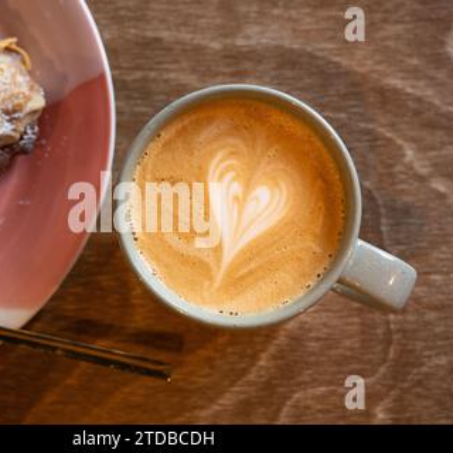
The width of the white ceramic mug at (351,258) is 3.2 inches.
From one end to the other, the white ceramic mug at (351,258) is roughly 4.5 inches.
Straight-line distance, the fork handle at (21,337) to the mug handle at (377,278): 5.6 inches.
